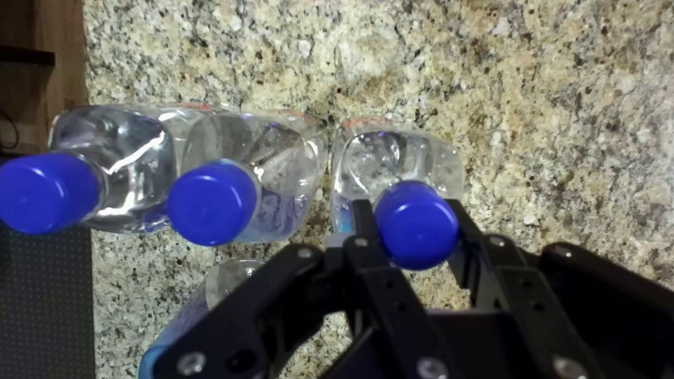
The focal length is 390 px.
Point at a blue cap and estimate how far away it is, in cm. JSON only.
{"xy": [50, 188], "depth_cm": 13.9}
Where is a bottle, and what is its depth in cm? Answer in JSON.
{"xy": [396, 167], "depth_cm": 18.3}
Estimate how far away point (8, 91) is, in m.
1.167
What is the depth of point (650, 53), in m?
0.289
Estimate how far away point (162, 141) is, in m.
0.184
